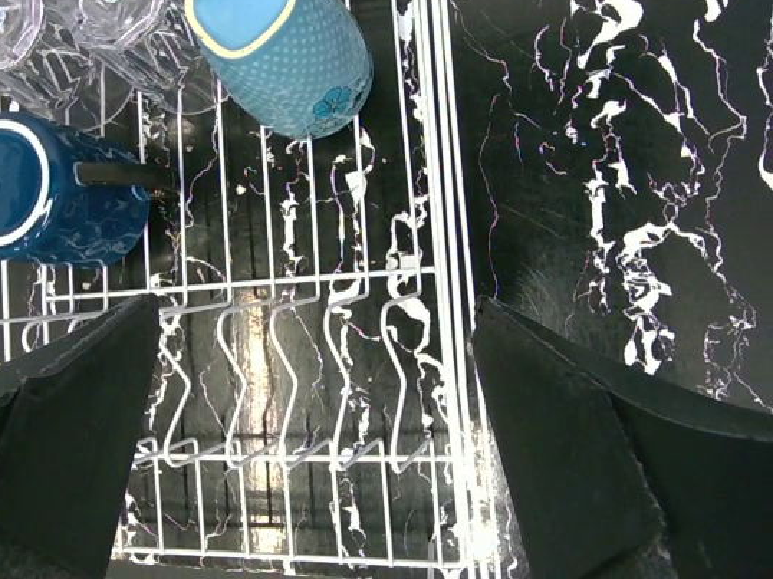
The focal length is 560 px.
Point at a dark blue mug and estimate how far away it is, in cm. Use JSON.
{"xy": [36, 190], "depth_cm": 29.8}
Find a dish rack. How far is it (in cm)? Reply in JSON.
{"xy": [266, 467], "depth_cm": 37.3}
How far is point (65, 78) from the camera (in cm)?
33.8
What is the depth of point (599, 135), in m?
0.335
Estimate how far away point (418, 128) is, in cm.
36.0
